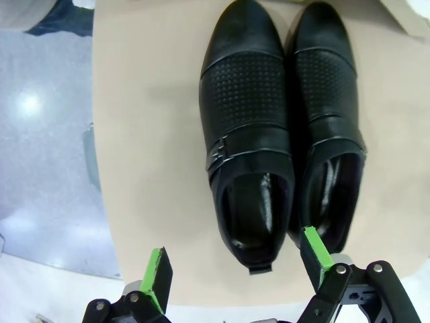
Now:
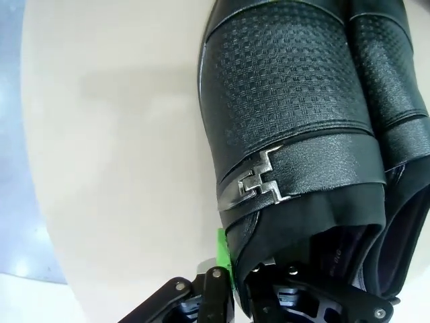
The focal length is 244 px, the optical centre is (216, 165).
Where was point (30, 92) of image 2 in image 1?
[101, 105]
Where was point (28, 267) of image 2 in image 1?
[67, 261]
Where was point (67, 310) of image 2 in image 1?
hidden
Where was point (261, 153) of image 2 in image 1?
[219, 138]
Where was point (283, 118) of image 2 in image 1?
[231, 121]
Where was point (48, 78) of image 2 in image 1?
[112, 98]
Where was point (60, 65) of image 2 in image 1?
[120, 91]
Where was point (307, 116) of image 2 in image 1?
[242, 119]
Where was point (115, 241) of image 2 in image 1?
[148, 201]
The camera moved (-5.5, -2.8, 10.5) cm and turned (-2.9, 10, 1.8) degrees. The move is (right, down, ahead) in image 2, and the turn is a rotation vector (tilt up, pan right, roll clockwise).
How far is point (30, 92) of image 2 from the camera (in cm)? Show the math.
In image 1: (101, 105)
Lens distortion: too large to triangulate
Depth ≈ 13.5 cm
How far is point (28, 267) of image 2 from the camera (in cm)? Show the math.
In image 1: (67, 261)
Lens distortion: too large to triangulate
Depth ≈ 122.5 cm
